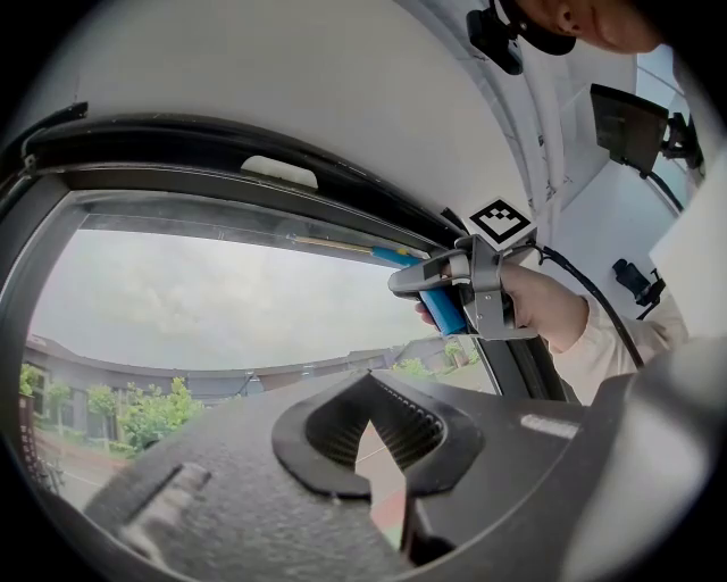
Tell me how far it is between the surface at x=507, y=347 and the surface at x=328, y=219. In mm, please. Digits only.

423

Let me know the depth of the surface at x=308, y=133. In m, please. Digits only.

0.218

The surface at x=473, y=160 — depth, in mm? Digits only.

323

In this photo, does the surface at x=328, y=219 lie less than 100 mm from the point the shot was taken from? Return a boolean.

false

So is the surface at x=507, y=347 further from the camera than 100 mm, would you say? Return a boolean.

true

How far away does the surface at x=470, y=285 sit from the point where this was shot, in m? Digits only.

0.182

